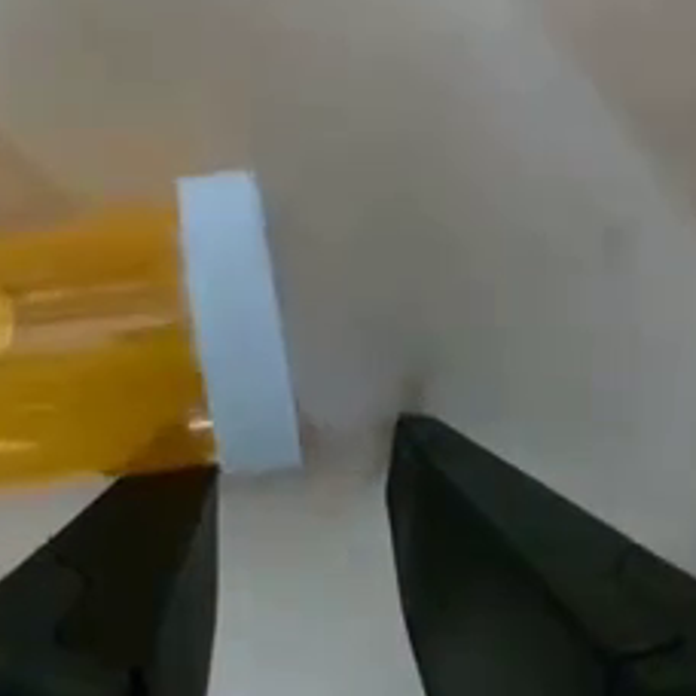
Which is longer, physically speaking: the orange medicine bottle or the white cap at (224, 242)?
The orange medicine bottle
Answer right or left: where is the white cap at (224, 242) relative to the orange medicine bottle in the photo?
Right
